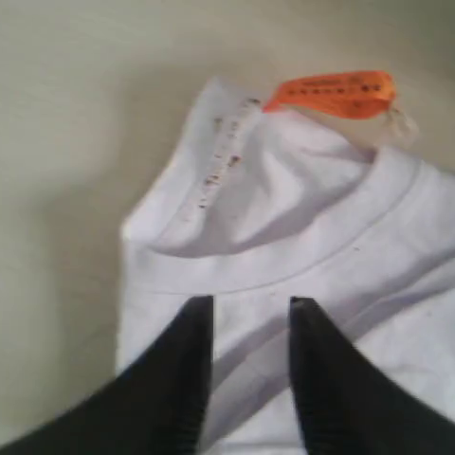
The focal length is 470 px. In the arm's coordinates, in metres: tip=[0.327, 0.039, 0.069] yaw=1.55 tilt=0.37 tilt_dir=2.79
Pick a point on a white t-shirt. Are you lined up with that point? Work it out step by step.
White t-shirt: pixel (267, 210)
Going straight down, the gripper lands at: (228, 275)
Offset right in the picture ≈ 0.018 m
Offset up in the picture ≈ 0.029 m
Picture right, in the arm's axes = (cos(yaw), sin(yaw)) = (cos(1.55), sin(1.55)) = (0.021, 1.000)
Picture up, in the arm's axes = (-sin(yaw), cos(yaw)) = (-1.000, 0.021)
Move = offset right × picture right + offset up × picture up = 0.018 × (0.021, 1.000) + 0.029 × (-1.000, 0.021) = (-0.029, 0.019) m
Goal = tip + move = (0.327, 0.039) + (-0.029, 0.019) = (0.298, 0.058) m
Length of the move = √((-0.029)² + 0.019²) = 0.035 m
Lined up (within 0.02 m)? 0.035 ≥ 0.02, so no
